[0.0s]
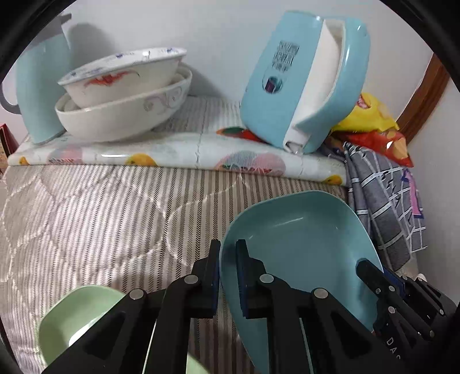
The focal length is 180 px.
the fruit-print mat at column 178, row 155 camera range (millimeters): 178
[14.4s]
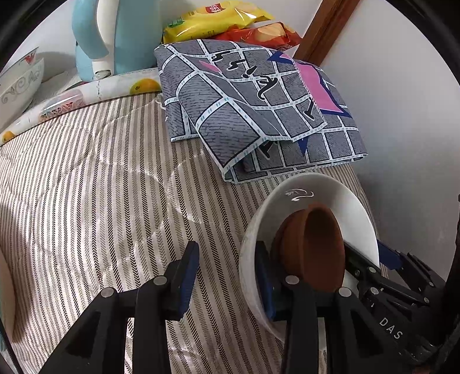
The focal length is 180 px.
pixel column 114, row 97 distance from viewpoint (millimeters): 174
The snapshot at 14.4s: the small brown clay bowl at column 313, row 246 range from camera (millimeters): 122
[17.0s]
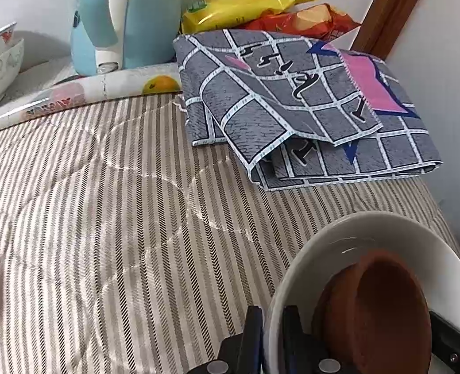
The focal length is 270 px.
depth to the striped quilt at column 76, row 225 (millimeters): 179
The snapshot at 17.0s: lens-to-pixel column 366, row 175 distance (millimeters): 250
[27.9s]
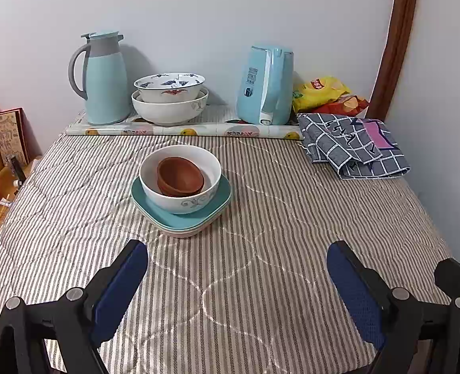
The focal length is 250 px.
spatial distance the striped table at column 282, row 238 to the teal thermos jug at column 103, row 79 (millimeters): 535
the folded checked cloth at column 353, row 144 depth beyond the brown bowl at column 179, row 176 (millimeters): 155
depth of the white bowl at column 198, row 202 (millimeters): 331
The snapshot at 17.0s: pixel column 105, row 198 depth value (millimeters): 196
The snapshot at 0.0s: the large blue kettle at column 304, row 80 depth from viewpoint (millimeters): 149
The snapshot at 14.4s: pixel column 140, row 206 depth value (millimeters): 134
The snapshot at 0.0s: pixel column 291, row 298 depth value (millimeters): 65
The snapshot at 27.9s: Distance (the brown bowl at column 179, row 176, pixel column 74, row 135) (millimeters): 376
